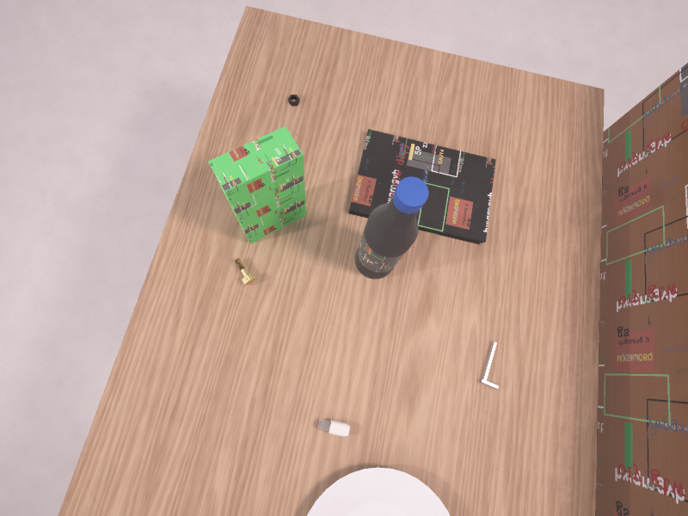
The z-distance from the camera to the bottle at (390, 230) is 41 centimeters.
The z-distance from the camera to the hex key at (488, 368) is 54 centimeters.
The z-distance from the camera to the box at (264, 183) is 43 centimeters.
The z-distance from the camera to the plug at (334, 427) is 50 centimeters.
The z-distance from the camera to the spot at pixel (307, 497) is 49 centimeters.
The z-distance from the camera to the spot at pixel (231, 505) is 48 centimeters.
